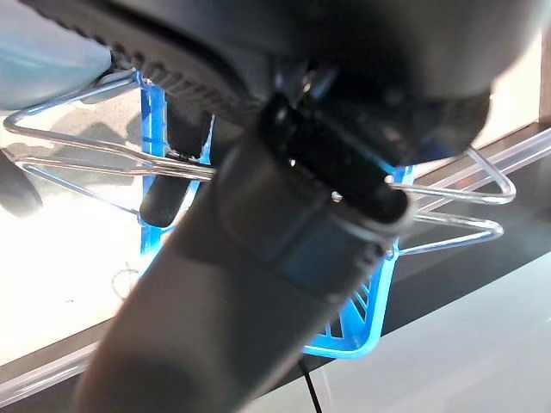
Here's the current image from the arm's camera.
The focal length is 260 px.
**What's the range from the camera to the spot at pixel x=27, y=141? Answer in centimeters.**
Roughly 40.4 centimeters.

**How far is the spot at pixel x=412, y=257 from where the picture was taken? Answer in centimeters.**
Roughly 49.3 centimeters.

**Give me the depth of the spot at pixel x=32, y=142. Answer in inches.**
Roughly 16.0 inches.

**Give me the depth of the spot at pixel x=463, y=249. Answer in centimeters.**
Roughly 51.0 centimeters.

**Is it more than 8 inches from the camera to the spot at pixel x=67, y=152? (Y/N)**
Y.

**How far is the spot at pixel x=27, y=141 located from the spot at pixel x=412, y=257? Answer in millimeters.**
Roughly 685 millimeters.

